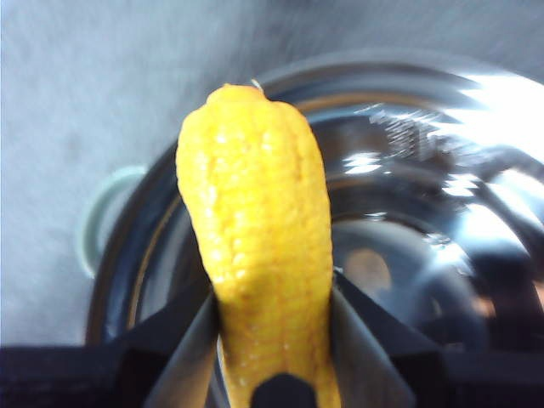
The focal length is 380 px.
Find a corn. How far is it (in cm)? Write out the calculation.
Position in the image: (252, 186)
Edge pixels: (202, 259), (330, 238)
Size in pixels = √((330 − 202)² + (259 − 238)²) = 130 px
Actual size ≈ 3.6 cm
Depth = focal length × actual size ÷ size in pixels = 380 × 3.6 ÷ 130 = 10.5 cm
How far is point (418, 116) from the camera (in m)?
0.191
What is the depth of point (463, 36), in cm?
29.6
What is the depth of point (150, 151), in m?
0.364
